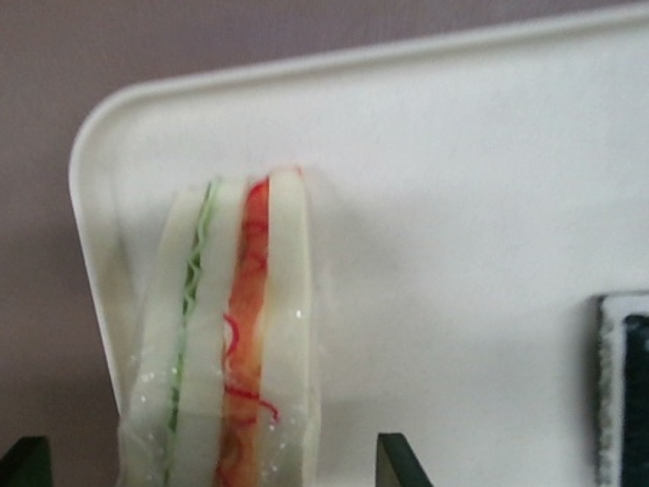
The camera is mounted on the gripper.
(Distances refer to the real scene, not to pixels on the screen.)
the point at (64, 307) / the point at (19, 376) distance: 4 cm
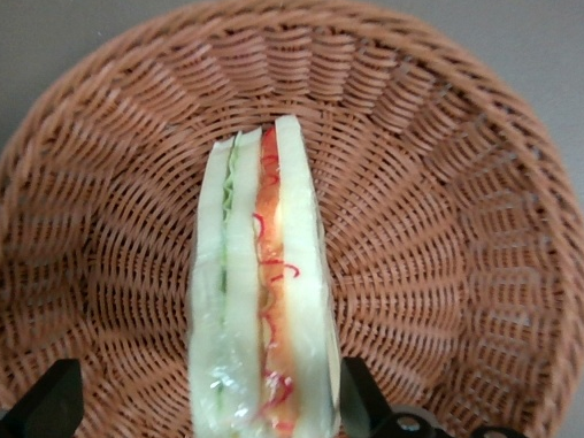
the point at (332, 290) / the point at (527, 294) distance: 10 cm
